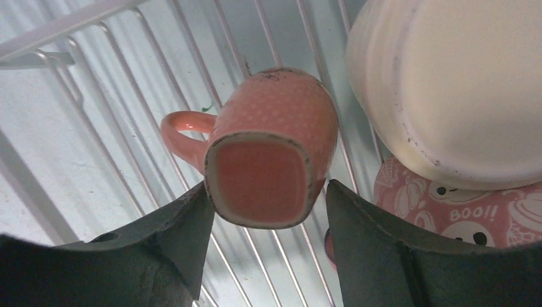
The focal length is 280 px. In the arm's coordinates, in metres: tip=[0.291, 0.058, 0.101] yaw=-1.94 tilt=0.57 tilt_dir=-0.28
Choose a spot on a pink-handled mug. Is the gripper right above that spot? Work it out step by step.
Pink-handled mug: at (262, 160)
Where the gripper would land: (270, 184)
Offset right in the image ≈ -0.001 m
Offset up in the image ≈ 0.027 m
Image right, in the arm's axes = (cos(yaw), sin(yaw)) = (cos(-1.94), sin(-1.94)) = (-0.361, -0.933)
Image up, in the arm's axes = (-sin(yaw), cos(yaw)) = (0.933, -0.361)
Move = offset right * image right + offset up * image up = -0.001 * (-0.361, -0.933) + 0.027 * (0.933, -0.361) = (0.026, -0.009) m
Goal = tip + move = (0.291, 0.058) + (0.026, -0.009) = (0.317, 0.049) m
Distance to move = sqrt(0.026^2 + (-0.009)^2) = 0.028 m
Lined up (within 0.02 m)? 0.028 >= 0.02, so no
